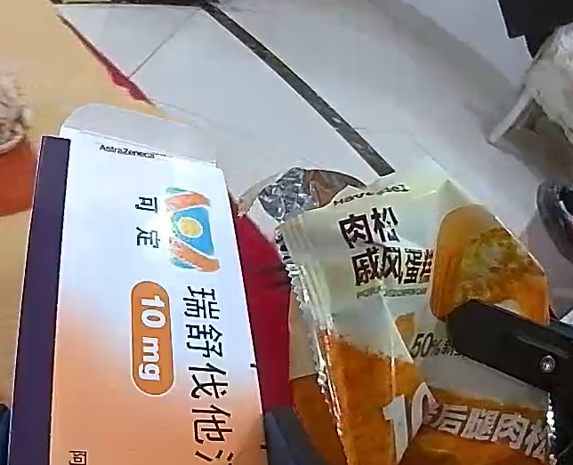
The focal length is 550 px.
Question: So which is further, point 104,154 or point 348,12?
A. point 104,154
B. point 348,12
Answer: B

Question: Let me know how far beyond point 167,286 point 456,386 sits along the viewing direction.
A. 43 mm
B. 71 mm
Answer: A

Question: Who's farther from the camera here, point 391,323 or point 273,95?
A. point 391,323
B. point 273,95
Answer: B

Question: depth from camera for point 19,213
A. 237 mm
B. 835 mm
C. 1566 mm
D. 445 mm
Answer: A

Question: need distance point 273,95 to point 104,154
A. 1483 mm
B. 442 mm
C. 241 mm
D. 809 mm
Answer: A

